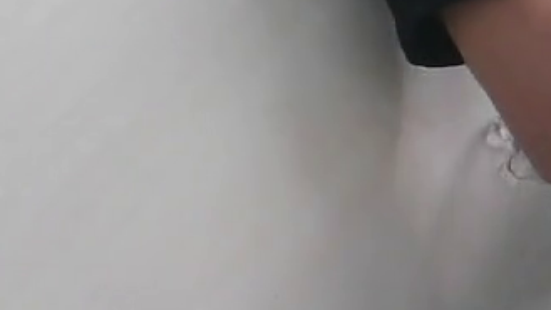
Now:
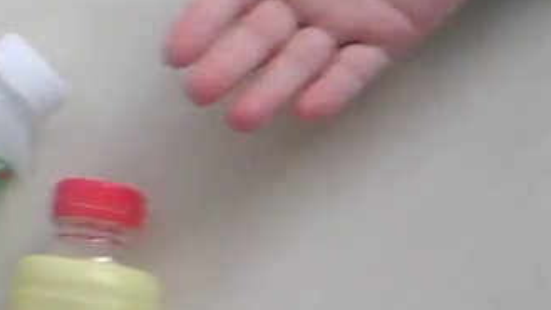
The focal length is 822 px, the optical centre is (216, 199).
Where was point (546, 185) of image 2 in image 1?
[163, 189]
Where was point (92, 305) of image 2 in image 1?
out of view
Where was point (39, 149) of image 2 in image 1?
out of view
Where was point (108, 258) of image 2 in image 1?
out of view
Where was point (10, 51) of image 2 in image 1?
out of view
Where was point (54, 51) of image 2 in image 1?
out of view
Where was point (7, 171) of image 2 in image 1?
out of view
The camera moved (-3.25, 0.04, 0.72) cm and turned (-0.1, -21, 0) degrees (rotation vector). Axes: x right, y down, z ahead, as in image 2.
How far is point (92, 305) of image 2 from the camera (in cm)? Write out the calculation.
In image 1: out of view, so can't triangulate
Estimated depth ≈ 32.9 cm
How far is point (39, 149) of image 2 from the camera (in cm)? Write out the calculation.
In image 1: out of view, so can't triangulate
Estimated depth ≈ 40.4 cm
